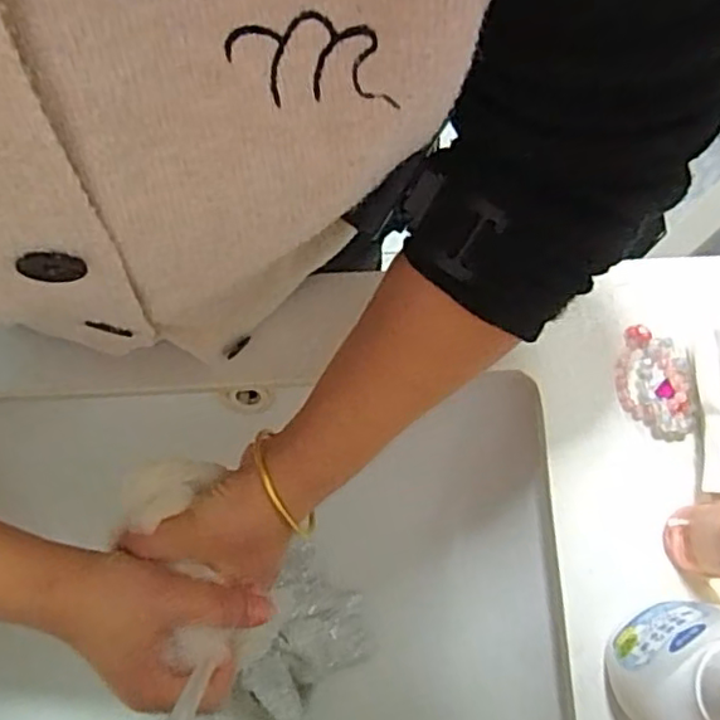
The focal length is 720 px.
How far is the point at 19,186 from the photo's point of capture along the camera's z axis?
7.97 inches

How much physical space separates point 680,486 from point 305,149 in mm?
384

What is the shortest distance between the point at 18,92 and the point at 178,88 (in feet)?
0.13

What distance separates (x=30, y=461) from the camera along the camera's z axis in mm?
591

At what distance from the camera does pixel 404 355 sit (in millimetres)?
336

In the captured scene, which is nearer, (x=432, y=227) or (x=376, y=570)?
(x=432, y=227)

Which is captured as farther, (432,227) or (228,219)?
(432,227)

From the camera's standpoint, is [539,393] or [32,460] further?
[32,460]

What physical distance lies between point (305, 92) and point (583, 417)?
353 millimetres

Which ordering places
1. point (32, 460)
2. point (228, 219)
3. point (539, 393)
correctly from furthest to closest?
point (32, 460), point (539, 393), point (228, 219)

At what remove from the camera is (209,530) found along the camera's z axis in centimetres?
38.2

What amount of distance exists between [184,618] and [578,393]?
0.973 feet

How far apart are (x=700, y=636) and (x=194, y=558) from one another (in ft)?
0.90

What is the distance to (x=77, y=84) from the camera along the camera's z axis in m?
0.18

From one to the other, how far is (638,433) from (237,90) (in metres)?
0.39

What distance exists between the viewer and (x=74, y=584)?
36.4 cm

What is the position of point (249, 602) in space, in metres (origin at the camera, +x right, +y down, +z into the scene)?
(-0.060, 0.133, 0.387)

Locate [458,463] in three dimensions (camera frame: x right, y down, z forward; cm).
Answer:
(8.0, 8.5, 57.9)

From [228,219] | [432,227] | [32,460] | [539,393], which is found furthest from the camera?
[32,460]

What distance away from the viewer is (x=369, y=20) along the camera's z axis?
7.63 inches

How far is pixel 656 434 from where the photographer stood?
489 millimetres

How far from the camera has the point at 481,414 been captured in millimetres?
564

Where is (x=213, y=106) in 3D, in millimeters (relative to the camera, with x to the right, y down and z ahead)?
(-41, -71, 206)
